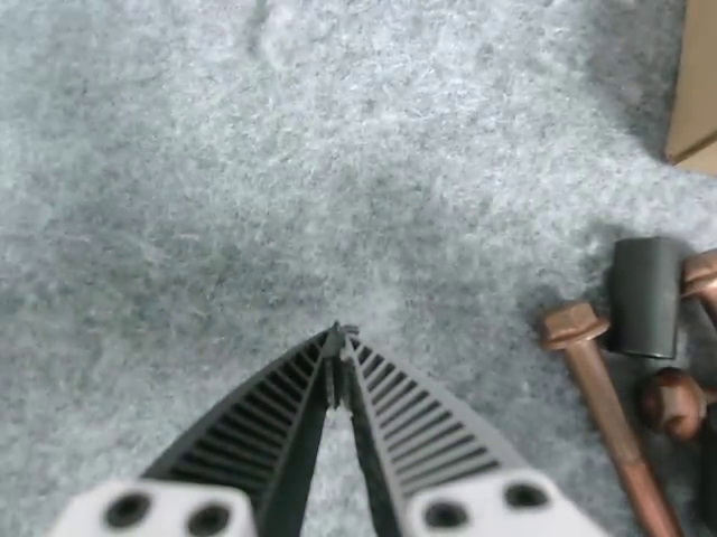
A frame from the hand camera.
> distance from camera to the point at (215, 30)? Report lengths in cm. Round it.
Roughly 18 cm
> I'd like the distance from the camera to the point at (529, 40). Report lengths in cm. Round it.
Roughly 17 cm
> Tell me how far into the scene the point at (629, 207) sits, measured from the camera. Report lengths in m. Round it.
Roughly 0.16 m
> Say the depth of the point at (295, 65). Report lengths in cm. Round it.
Roughly 17 cm
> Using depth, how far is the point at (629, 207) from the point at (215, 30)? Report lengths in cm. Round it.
Roughly 15 cm
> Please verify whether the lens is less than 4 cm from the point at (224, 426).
No
